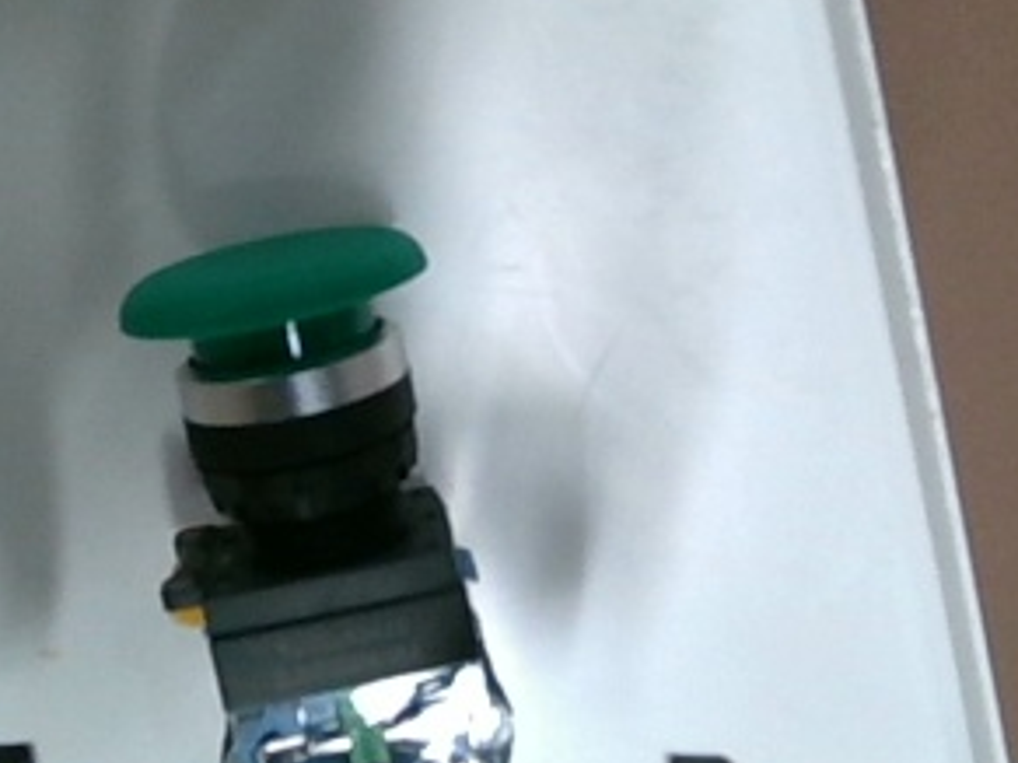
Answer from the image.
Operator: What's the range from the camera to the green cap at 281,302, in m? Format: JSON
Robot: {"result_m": 0.170}
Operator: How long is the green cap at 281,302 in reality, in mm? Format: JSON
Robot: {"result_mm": 37}
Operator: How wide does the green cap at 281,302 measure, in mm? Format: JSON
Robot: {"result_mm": 17}
